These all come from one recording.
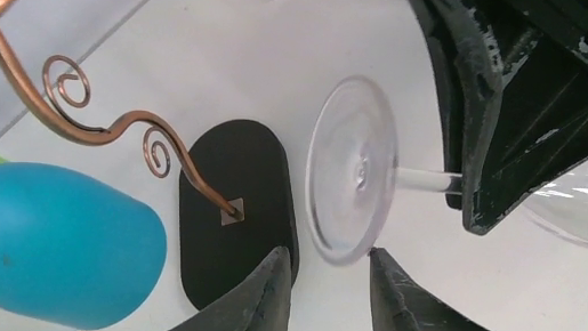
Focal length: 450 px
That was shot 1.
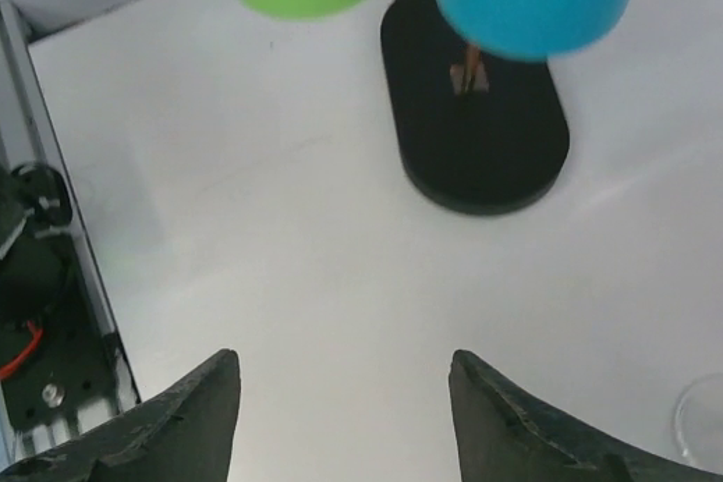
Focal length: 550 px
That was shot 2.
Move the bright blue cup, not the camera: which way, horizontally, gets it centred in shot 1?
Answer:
right
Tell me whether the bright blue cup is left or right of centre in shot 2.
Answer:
right
